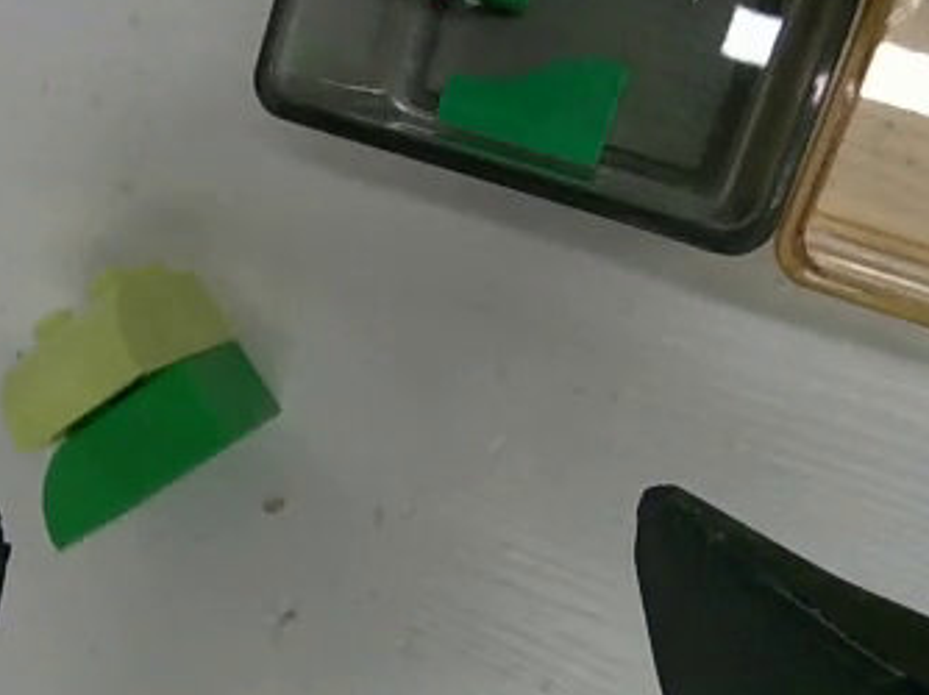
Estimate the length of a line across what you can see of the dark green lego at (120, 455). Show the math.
Actual span ≈ 5.2 cm
Opposite edges: (45, 504), (253, 370)
Apparent span = √((253 - 45)² + (504 - 370)²) = 247 px
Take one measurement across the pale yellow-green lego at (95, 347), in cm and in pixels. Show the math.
Actual span ≈ 5.0 cm
Opposite edges: (3, 402), (202, 285)
Apparent span = √((202 - 3)² + (402 - 285)²) = 231 px
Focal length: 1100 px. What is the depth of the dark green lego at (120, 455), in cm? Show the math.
Distance = focal length × actual span / apparent span = 1100 × 5.2 / 247 = 23.2 cm
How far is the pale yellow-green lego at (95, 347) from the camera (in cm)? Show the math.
Distance = focal length × actual span / apparent span = 1100 × 5.0 / 231 = 23.8 cm
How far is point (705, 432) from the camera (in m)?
0.222
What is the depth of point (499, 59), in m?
0.220
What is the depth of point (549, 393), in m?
0.230
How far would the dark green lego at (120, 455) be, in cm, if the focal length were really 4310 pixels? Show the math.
Distance = focal length × actual span / apparent span = 4310 × 5.2 / 247 = 90.7 cm
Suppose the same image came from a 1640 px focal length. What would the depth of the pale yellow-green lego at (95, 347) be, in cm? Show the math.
Distance = focal length × actual span / apparent span = 1640 × 5.0 / 231 = 35.5 cm
